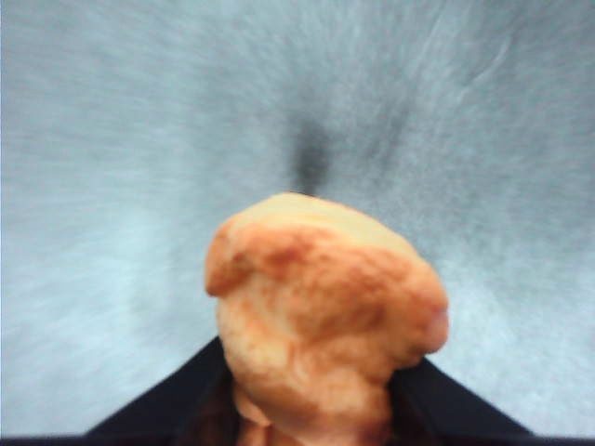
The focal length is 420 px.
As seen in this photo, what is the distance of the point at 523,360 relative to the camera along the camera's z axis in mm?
166

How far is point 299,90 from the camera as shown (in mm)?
150

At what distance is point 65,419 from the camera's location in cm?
19.2

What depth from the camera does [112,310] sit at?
177mm

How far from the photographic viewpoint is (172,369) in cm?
18.1

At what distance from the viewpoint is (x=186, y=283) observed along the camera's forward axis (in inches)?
6.76

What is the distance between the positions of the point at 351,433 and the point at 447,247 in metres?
0.099

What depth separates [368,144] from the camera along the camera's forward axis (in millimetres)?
153

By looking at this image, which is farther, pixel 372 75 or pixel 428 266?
pixel 372 75

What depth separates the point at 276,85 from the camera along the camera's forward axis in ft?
0.492

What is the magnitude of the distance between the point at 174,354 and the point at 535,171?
0.159 m

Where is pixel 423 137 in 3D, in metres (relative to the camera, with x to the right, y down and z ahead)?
(0.042, -0.030, 0.150)

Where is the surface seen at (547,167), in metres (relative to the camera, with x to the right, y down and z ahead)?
(0.086, -0.019, 0.149)

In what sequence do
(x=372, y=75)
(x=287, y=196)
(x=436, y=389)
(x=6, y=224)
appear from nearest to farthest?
(x=436, y=389) → (x=287, y=196) → (x=372, y=75) → (x=6, y=224)

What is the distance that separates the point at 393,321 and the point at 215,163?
4.04 inches

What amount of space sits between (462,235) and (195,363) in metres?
0.110

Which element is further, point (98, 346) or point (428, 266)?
point (98, 346)

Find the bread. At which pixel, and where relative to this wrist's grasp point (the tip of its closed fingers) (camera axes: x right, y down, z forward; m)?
[320, 311], offset (0.002, -0.013, -0.047)
